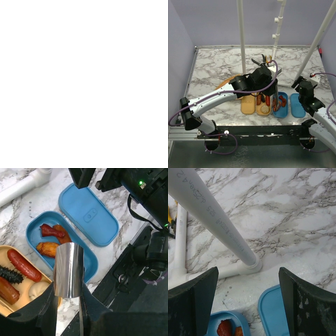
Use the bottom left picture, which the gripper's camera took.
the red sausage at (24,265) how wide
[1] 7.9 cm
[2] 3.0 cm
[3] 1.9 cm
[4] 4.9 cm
[2]
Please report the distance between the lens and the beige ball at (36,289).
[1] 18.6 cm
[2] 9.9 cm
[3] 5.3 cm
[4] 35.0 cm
[4]
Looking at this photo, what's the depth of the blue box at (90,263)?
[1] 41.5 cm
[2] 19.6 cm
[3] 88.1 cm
[1]
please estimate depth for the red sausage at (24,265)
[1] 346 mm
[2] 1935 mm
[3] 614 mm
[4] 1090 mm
[1]
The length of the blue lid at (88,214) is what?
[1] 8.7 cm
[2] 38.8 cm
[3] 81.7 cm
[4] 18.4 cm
[4]
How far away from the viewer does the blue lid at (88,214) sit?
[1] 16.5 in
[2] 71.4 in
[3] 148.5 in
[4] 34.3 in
[1]
